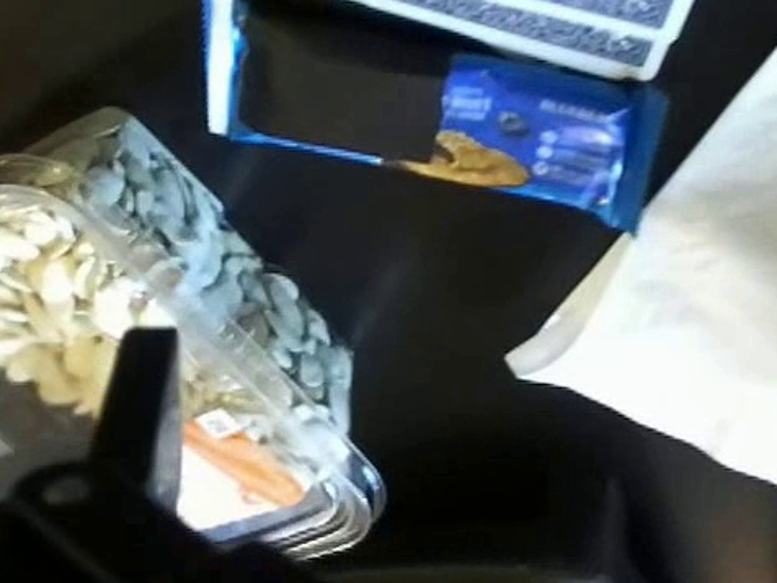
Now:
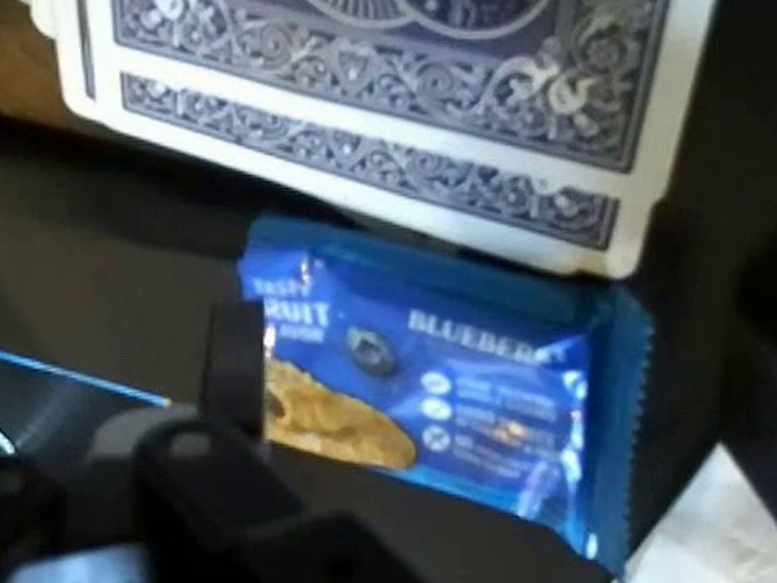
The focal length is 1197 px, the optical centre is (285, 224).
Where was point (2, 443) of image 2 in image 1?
[215, 200]
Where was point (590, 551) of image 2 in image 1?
[614, 223]
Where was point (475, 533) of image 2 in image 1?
[534, 230]
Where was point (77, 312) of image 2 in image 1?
[324, 111]
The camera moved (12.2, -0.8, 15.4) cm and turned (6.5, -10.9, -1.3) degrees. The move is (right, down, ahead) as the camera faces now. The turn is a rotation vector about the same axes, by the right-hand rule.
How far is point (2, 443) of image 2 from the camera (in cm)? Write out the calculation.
Same point in image 1: (215, 200)
Lens distortion: small
Without the rotation = (215, 200) rotated by (-6.5, 10.9, 1.3) degrees = (443, 338)
Disparity in x = 443 − 2 = 441 px
Pixels from centre = 443 − 285 = 158 px
Depth = (focal length × move right − pixels from centre × move ahead) ÷ disparity = (1197 × 12.2 − 158 × 15.4) ÷ 441 = (14603.4 − 2433.2) ÷ 441 = 12170.2 ÷ 441 = 27.6 cm
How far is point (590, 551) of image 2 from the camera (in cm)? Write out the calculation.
Same point in image 1: (614, 223)
Lens distortion: small
Without the rotation = (614, 223) rotated by (-6.5, 10.9, 1.3) degrees = (878, 376)
Disparity in x = 878 − 590 = 288 px
Pixels from centre = 878 − 285 = 593 px
Depth = (focal length × move right − pixels from centre × move ahead) ÷ disparity = (1197 × 12.2 − 593 × 15.4) ÷ 288 = (14603.4 − 9132.2) ÷ 288 = 5471.2 ÷ 288 = 19.0 cm
